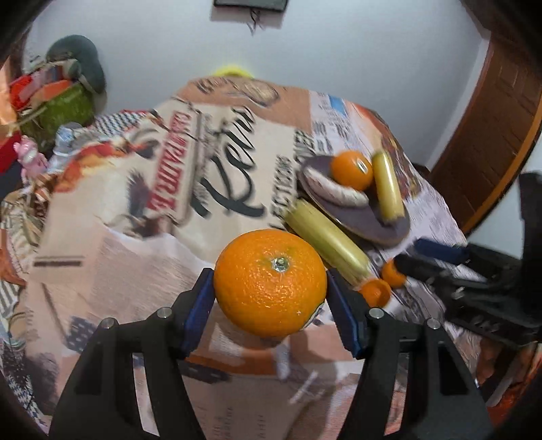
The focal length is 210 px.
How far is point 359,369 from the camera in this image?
0.137 m

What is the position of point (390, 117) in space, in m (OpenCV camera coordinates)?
(0.985, -0.837, 1.375)

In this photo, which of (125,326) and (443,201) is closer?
(125,326)

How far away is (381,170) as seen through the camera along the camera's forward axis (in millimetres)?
270

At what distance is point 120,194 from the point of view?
0.653 feet

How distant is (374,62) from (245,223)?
4.993 ft

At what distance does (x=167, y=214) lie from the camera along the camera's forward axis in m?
0.202

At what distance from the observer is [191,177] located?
0.845ft

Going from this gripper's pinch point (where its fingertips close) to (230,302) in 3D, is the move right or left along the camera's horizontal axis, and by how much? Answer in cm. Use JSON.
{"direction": "left", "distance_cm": 1.9}

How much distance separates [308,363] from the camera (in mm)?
140

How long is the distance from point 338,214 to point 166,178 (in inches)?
8.84

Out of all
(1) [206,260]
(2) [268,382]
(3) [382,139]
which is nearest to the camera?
(2) [268,382]

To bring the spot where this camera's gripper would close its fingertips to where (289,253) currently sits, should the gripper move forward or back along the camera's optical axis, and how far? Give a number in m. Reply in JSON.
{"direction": "back", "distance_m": 0.029}

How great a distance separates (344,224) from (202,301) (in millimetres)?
192

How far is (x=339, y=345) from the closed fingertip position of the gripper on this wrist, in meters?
0.103

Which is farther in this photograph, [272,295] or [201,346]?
[201,346]

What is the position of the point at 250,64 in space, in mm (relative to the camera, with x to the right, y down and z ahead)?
(-128, -928, 1001)

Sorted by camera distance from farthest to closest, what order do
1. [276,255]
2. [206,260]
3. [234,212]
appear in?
[234,212]
[206,260]
[276,255]

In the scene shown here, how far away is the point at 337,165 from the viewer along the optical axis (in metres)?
0.291

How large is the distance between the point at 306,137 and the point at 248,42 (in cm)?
100.4

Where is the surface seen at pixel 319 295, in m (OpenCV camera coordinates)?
(0.024, 0.038, 0.097)

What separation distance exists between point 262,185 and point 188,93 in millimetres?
326

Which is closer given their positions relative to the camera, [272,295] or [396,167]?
[272,295]

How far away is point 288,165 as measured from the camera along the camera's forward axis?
0.323 meters

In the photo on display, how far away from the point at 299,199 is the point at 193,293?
209 millimetres

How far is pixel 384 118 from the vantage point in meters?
1.378

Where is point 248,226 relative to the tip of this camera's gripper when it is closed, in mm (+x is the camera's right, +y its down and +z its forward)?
(-25, -26, 98)
